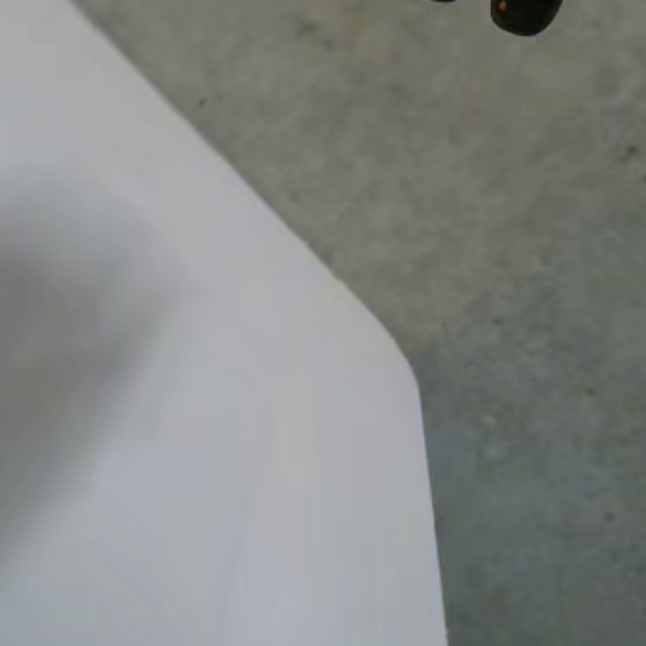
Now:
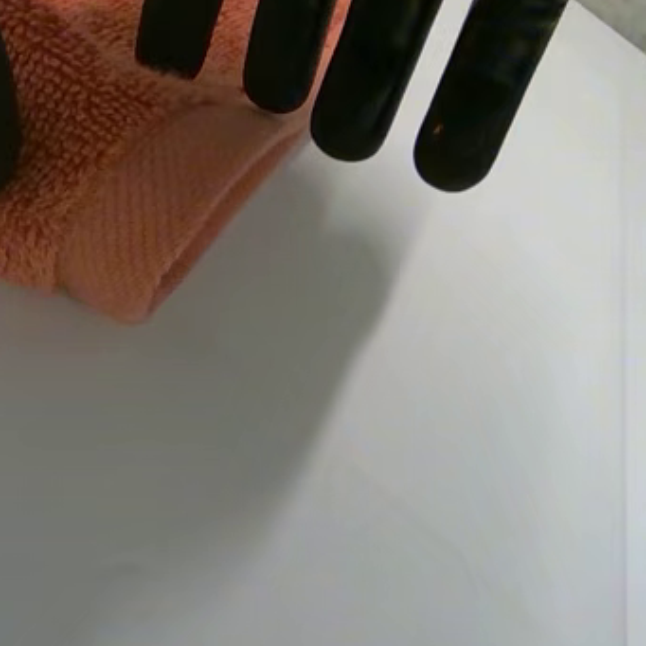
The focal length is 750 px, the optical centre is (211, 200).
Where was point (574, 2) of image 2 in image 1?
[265, 211]
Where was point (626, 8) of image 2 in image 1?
[314, 221]
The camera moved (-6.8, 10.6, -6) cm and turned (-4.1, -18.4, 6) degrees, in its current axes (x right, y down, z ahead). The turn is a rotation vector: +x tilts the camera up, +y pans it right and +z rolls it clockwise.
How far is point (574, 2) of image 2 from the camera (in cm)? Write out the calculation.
In image 1: (265, 211)
Lens distortion: small
Corrected for the turn = (265, 211) rotated by (4.1, 18.4, -6) degrees = (520, 136)
Disparity in y = 136 − 2 = 134 px
Pixels from centre = 136 − 200 = -64 px
Depth = (focal length × move down − pixels from centre × move ahead) / disparity = (750 × 10.6 − (-64) × (-6)) / 134 = (7950 − 384) / 134 = 7566 / 134 = 56.5 cm
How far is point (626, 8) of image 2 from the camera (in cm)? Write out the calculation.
In image 1: (314, 221)
Lens distortion: small
Corrected for the turn = (314, 221) rotated by (4.1, 18.4, -6) degrees = (579, 141)
Disparity in y = 141 − 8 = 133 px
Pixels from centre = 141 − 200 = -59 px
Depth = (focal length × move down − pixels from centre × move ahead) / disparity = (750 × 10.6 − (-59) × (-6)) / 133 = (7950 − 354) / 133 = 7596 / 133 = 57.1 cm
